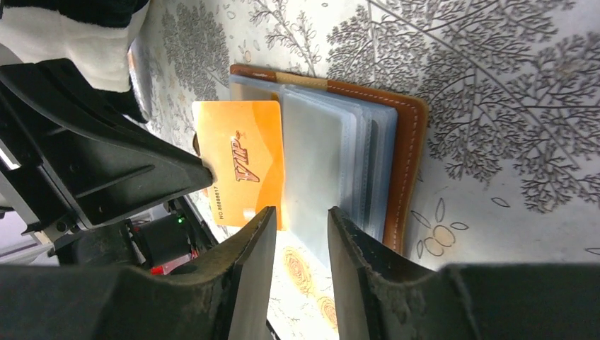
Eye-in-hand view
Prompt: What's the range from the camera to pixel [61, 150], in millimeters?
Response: 176 millimeters.

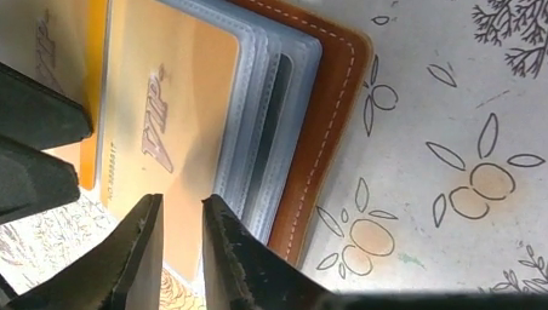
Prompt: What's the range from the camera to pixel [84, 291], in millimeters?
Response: 76 millimeters.

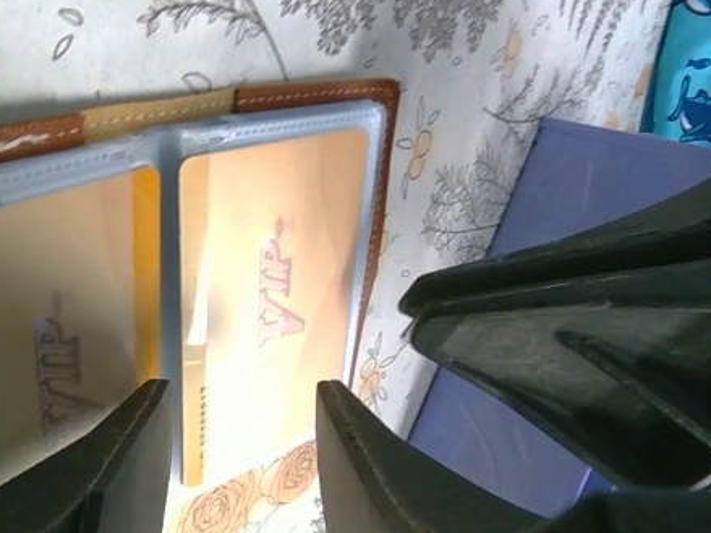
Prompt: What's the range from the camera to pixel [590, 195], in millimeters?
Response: 295 millimeters.

